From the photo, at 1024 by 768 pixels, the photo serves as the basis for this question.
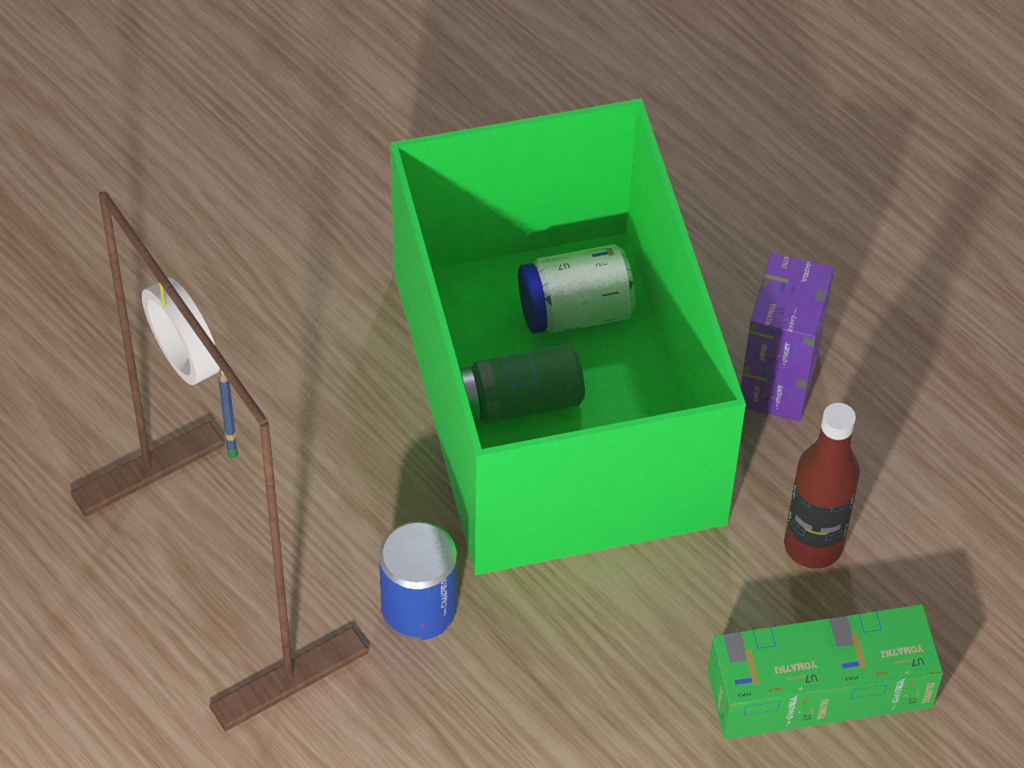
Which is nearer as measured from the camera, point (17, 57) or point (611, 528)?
point (611, 528)

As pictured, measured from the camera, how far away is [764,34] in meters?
3.27

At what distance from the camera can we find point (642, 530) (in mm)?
2882

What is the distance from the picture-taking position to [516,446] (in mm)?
2700

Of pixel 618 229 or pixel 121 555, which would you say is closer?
pixel 121 555

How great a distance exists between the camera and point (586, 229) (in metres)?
3.09

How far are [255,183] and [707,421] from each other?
0.66 meters

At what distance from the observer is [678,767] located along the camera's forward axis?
9.062 ft

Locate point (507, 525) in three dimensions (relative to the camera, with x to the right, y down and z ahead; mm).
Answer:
(-4, 137, 2811)

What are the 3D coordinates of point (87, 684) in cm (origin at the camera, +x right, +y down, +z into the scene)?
(-41.0, 29.0, 280.1)

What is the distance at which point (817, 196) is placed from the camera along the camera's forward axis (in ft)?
10.32

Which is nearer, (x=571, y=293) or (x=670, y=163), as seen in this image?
(x=571, y=293)

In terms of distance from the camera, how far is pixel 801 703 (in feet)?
9.00

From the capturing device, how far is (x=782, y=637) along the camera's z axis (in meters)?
2.76

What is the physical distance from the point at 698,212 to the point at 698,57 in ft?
0.71

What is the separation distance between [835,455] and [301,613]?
0.55 meters

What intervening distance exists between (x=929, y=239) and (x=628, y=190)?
337mm
